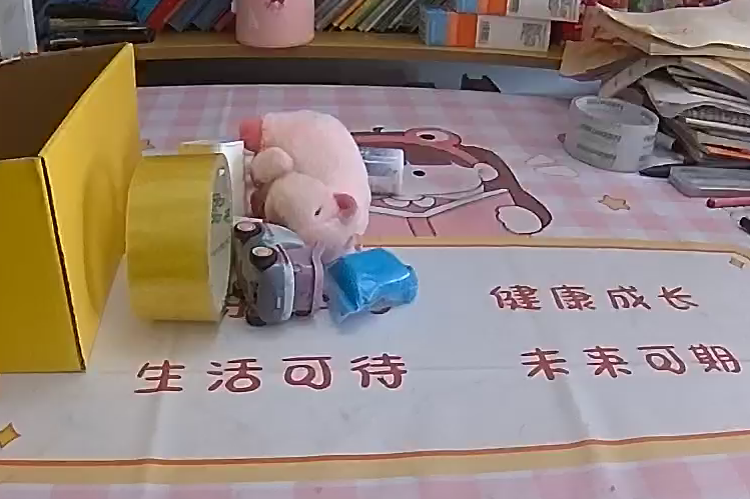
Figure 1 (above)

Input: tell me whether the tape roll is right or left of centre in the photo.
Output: left
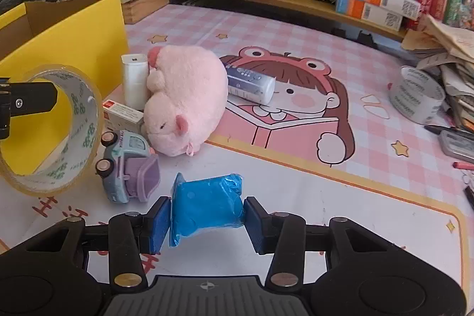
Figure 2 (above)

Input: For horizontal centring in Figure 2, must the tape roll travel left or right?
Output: left
